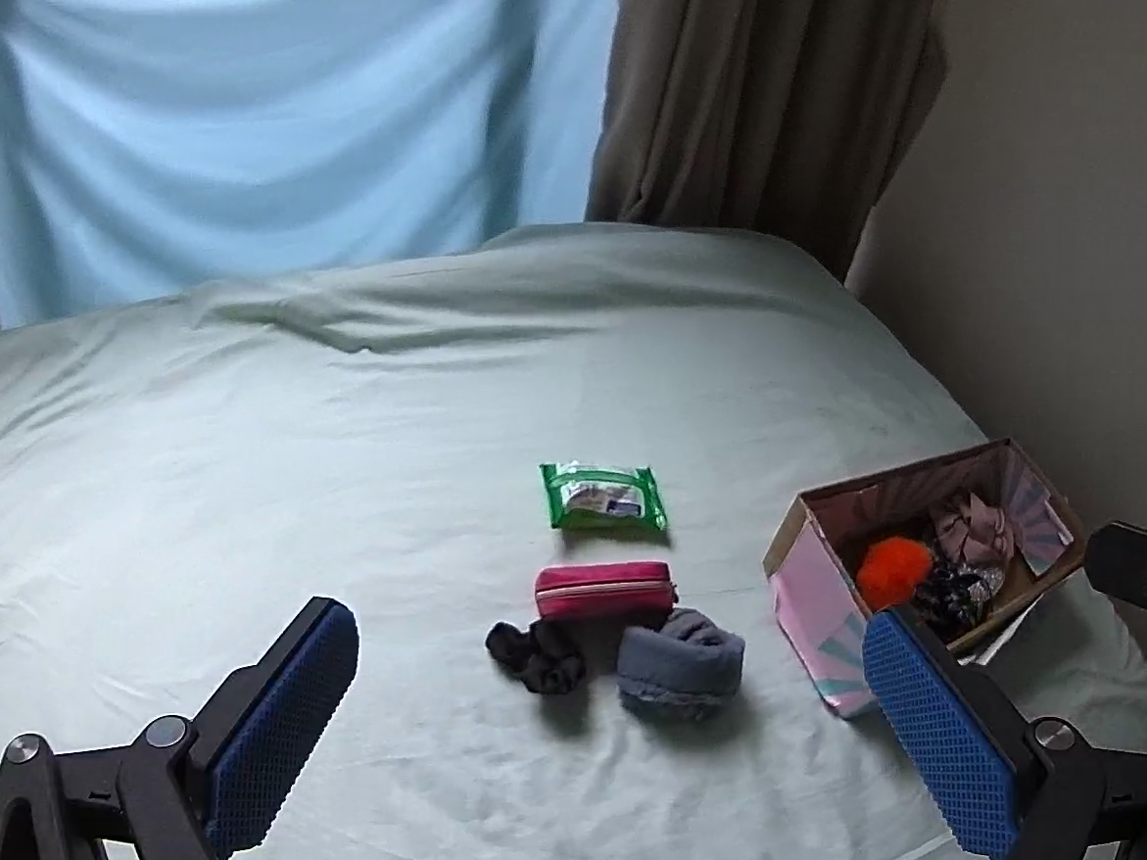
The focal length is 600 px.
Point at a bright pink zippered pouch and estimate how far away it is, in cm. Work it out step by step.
Location: (642, 584)
Edges: (535, 593), (674, 586)
Apparent span = sqrt((674 - 535)^2 + (593 - 586)^2) = 139 px
Actual span ≈ 10.1 cm
Distance = focal length * actual span / apparent span = 600 * 10.1 / 139 = 43.6 cm
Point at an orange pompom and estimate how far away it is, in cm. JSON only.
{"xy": [892, 570], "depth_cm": 46.2}
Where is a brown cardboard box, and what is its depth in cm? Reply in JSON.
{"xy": [816, 539], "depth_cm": 43.1}
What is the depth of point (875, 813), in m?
0.36
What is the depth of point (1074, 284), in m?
0.66
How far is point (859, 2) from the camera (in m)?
0.75
